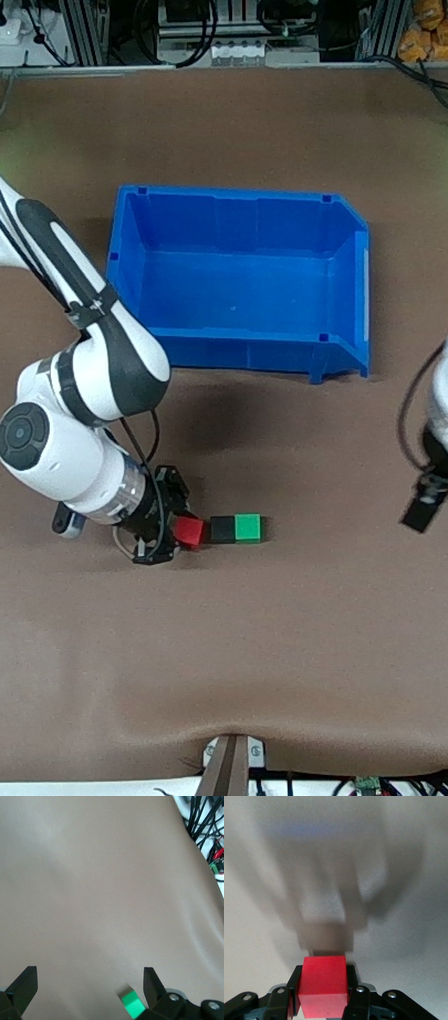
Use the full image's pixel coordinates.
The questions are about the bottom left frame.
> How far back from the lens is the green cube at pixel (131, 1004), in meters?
0.395m
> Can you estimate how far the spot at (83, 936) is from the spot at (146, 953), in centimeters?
15.2cm
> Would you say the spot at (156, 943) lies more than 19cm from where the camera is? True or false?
true
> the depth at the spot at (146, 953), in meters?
0.422m
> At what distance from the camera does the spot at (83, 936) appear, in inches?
15.2in
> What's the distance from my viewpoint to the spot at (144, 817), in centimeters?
39.8cm
